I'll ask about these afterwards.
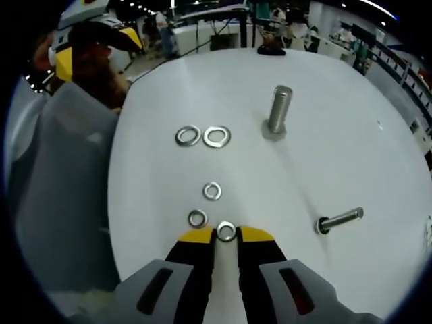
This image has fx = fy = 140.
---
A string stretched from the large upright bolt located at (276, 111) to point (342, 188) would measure 12.5 cm.
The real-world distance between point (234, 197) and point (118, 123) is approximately 26.4 cm.
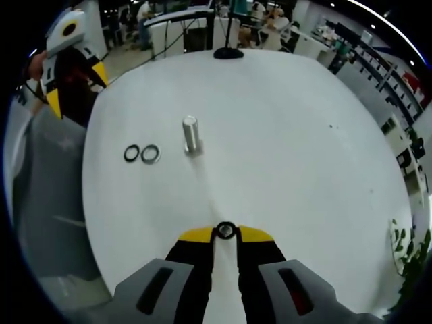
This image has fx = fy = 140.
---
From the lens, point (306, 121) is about 28.7 cm away.
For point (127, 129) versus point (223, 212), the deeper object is point (127, 129).
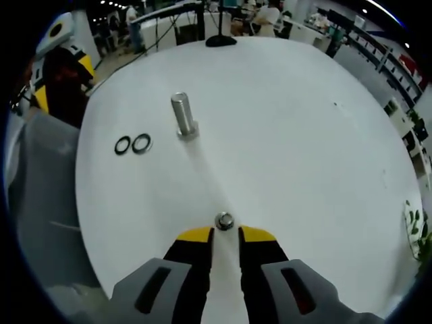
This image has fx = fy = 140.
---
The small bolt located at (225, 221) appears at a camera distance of 14.5 cm.
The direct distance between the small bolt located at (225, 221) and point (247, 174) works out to 6.2 cm.
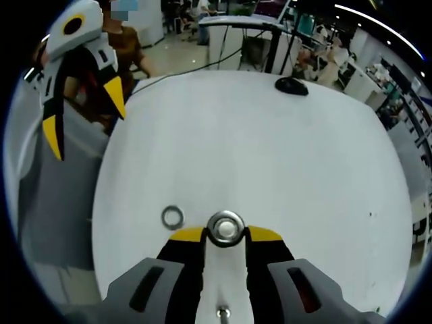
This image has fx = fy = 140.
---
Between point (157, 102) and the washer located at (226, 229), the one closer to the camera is the washer located at (226, 229).
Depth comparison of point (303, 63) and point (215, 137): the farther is point (303, 63).
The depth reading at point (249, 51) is 155.7 cm.
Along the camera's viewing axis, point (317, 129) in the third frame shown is 21.1 cm out.
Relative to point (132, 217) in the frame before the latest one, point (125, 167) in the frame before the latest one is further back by 2.9 cm.
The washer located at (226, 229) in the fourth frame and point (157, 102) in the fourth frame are 31.7 cm apart.
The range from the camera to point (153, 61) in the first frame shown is 286.0 cm.
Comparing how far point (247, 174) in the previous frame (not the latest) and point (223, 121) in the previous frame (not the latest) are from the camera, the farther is point (223, 121) in the previous frame (not the latest).
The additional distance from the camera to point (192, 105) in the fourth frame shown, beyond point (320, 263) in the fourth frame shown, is 14.4 cm.
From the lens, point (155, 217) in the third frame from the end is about 17.7 cm away.
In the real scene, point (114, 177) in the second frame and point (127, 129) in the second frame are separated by 10.2 cm, point to point.
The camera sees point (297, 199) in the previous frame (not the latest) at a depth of 16.0 cm.
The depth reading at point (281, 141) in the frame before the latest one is 19.5 cm.
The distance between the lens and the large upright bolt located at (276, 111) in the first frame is 13.9 cm.
